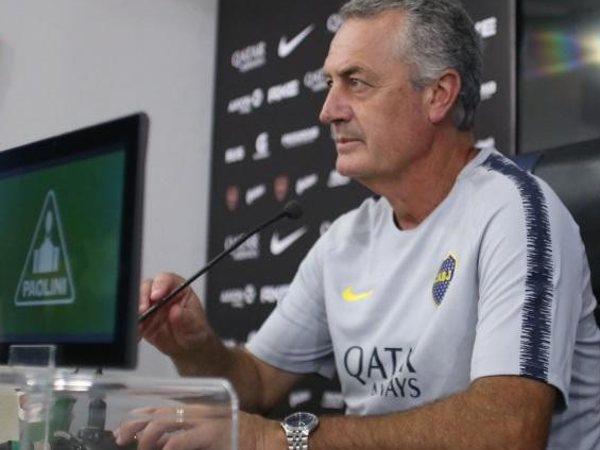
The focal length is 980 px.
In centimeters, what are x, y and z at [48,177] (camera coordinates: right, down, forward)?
(-24, -5, 97)

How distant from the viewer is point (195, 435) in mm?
717

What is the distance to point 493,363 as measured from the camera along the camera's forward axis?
1.24 meters

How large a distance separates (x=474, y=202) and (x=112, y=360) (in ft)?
2.62

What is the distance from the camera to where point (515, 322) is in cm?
126

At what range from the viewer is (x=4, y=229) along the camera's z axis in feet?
3.38

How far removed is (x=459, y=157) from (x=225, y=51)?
261 cm

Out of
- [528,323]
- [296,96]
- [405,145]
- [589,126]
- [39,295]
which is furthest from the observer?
[296,96]

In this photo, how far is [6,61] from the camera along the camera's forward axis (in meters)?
3.68

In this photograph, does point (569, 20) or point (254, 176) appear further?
point (254, 176)

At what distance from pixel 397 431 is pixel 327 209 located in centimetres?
226

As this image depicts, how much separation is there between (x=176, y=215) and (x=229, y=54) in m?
0.72

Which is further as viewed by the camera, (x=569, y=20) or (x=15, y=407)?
(x=569, y=20)

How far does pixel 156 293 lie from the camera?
52.7 inches

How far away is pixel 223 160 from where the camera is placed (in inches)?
160

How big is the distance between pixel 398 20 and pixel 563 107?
3.34 ft

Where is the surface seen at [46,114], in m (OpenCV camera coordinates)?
(-0.95, -0.42, 3.70)

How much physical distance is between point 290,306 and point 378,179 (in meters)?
0.30

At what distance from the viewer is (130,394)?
28.9 inches

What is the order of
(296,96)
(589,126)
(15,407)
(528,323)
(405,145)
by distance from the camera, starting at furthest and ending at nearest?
(296,96) > (589,126) > (405,145) > (528,323) > (15,407)

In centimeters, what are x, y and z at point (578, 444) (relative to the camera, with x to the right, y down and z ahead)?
(38, 30, 133)

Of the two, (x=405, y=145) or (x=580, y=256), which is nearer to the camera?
(x=580, y=256)

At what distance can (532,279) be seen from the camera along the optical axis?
1.29 meters
